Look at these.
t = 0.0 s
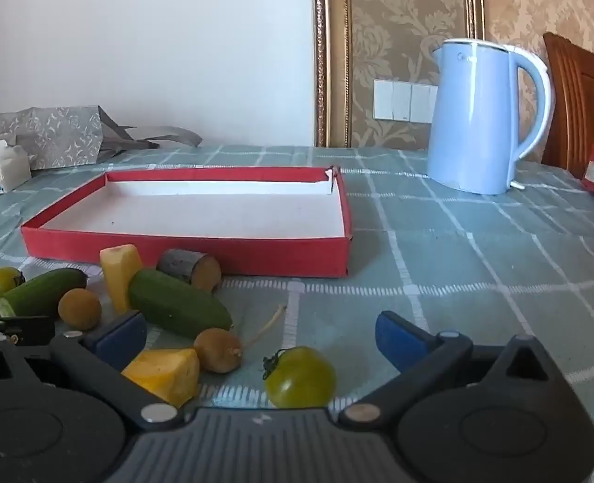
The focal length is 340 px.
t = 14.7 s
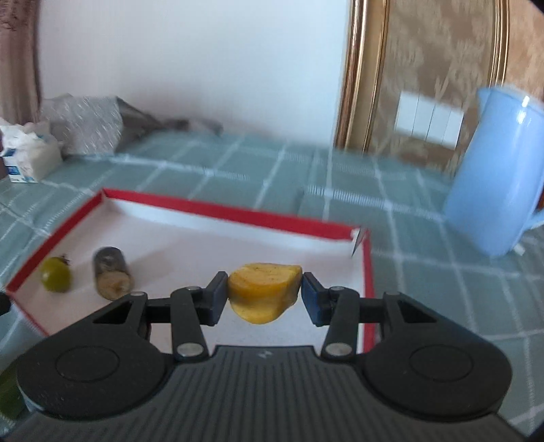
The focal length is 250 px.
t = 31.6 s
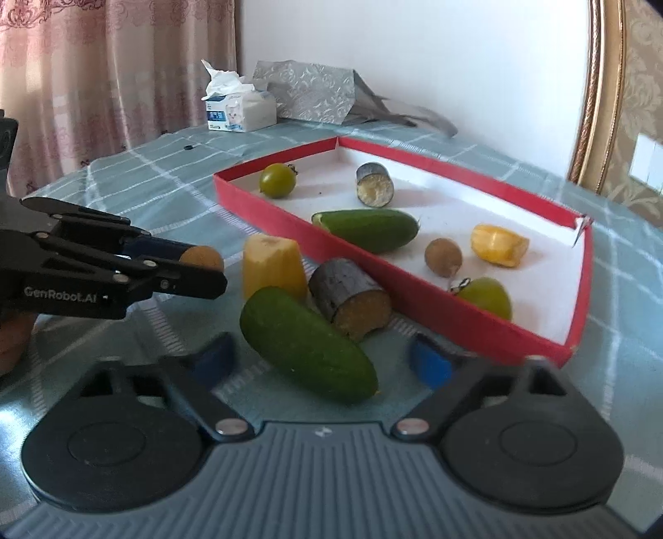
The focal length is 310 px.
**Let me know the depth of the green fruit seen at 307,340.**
13.2 cm

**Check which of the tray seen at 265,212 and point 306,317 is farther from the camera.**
The tray seen at 265,212

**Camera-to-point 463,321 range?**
14.3 cm

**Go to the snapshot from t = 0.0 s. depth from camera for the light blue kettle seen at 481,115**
44.2 cm

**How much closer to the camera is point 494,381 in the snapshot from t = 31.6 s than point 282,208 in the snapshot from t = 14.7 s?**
25.0 cm

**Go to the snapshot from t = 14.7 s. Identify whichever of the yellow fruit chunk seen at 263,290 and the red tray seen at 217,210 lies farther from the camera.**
The red tray

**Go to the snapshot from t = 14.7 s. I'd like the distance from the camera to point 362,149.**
53.5 cm

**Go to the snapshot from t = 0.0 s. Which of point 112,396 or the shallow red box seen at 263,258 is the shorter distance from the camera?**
Point 112,396

